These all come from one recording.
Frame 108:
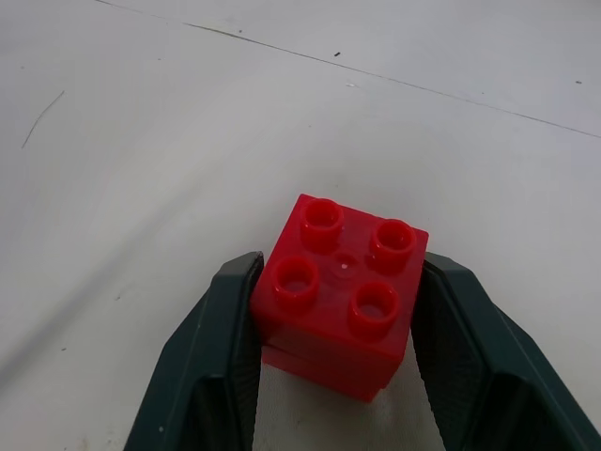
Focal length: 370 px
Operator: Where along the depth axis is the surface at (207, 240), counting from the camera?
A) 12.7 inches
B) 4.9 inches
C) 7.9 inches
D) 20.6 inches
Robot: B)
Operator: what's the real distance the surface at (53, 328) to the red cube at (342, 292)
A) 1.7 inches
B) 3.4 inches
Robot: B)
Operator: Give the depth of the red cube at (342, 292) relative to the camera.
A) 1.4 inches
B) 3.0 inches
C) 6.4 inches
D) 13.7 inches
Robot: B)
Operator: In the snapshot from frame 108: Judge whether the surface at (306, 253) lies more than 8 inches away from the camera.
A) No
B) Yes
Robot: A)
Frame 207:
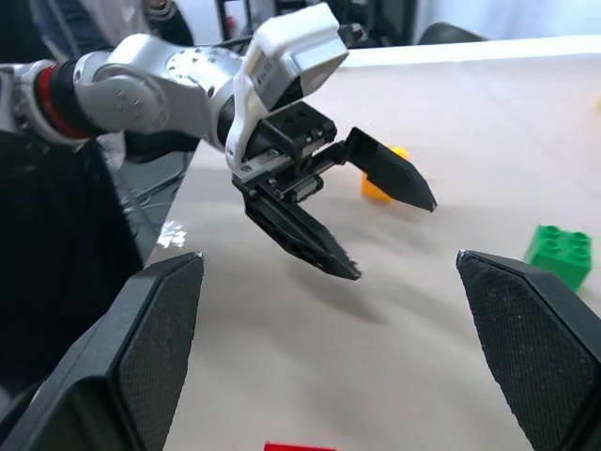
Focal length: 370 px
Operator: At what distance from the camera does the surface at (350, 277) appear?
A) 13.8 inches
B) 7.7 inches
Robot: B)
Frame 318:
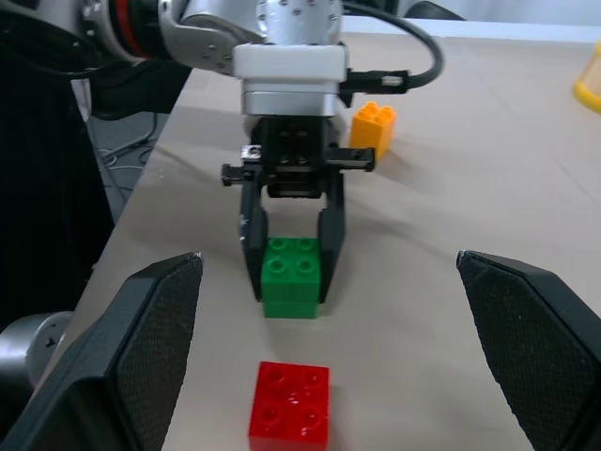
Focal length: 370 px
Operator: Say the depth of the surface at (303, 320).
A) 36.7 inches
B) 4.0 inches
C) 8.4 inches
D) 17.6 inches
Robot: C)
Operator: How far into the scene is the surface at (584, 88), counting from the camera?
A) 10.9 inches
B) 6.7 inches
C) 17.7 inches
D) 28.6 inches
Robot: C)
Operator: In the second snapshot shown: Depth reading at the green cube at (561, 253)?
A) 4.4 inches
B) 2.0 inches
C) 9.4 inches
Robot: C)
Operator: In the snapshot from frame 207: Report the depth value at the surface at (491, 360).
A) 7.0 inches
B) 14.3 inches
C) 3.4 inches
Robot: C)
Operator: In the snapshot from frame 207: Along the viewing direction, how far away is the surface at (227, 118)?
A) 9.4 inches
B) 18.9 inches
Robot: A)
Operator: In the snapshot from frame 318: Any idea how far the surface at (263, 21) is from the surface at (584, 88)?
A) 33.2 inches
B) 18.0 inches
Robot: B)
